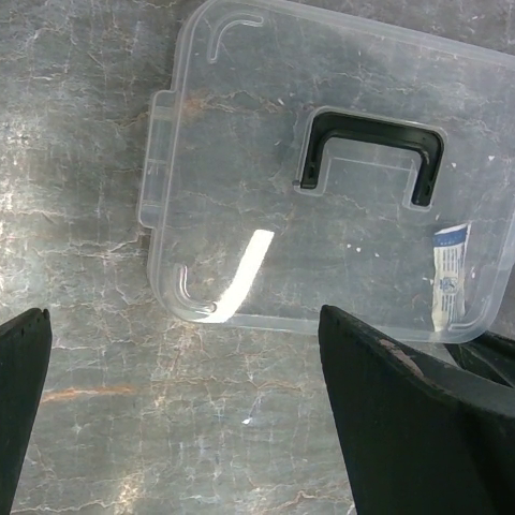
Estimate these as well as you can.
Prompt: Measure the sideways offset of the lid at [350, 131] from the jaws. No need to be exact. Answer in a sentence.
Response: Centering the tool tip on the lid at [350, 131] calls for a sideways translation of 4 inches to the right.

